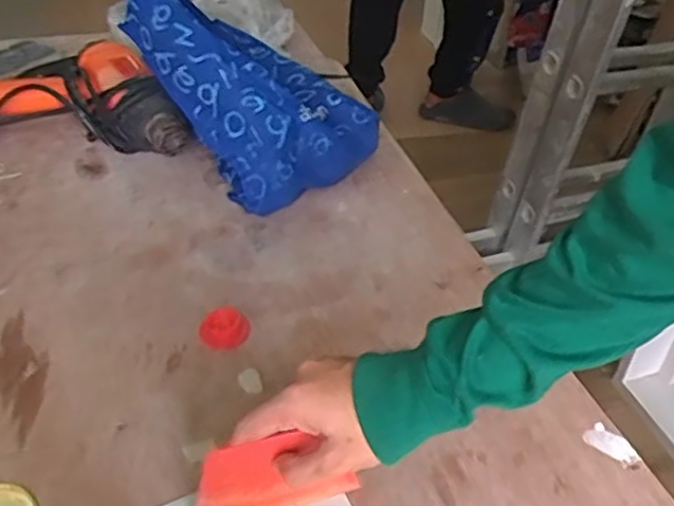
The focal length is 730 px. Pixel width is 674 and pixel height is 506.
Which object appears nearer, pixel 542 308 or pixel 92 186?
pixel 542 308

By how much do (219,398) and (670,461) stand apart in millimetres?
820

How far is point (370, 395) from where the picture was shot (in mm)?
436

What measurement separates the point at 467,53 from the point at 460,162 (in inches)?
10.76

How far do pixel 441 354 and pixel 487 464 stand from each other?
0.172 meters

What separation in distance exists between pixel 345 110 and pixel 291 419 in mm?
465

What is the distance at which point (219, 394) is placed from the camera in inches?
23.71

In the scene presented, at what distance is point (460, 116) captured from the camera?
1993mm

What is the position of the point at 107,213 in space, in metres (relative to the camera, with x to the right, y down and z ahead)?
(-0.238, -0.042, 0.778)

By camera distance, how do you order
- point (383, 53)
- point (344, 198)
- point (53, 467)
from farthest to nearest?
point (383, 53), point (344, 198), point (53, 467)

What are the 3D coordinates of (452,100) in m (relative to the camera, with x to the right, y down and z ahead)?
(0.317, -0.421, 1.967)

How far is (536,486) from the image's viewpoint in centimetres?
53.3

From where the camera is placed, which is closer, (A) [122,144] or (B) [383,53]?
(A) [122,144]

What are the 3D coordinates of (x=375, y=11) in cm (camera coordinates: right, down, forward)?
(9.4, -59.3, 176.3)

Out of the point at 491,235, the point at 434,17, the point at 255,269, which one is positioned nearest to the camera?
the point at 255,269

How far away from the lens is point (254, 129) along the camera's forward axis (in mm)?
737

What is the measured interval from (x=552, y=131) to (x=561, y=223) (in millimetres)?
320

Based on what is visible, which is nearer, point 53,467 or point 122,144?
point 53,467

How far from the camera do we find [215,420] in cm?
58.3

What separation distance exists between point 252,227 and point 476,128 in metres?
1.341

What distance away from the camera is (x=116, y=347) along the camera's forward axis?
63.6cm

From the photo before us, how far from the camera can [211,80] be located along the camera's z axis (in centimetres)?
75.2

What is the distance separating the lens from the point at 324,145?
0.782m
